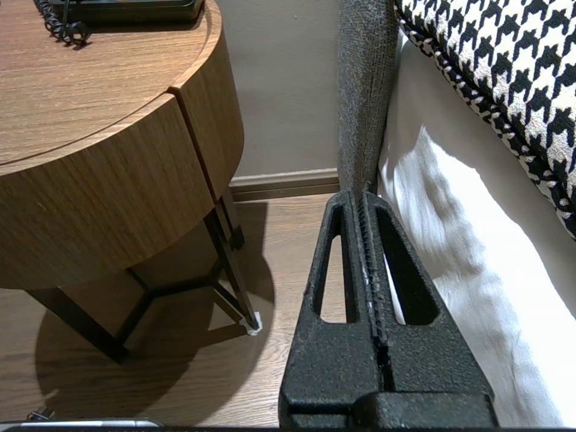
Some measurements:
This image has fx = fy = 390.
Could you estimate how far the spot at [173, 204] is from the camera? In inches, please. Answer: approx. 16.1 inches
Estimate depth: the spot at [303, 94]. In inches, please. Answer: approx. 33.2 inches
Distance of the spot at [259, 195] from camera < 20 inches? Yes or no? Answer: no
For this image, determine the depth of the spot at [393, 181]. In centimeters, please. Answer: approx. 44.5 centimeters
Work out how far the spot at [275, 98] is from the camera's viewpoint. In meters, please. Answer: approx. 0.851 meters
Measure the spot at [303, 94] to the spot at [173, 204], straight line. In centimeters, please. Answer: approx. 52.7 centimeters
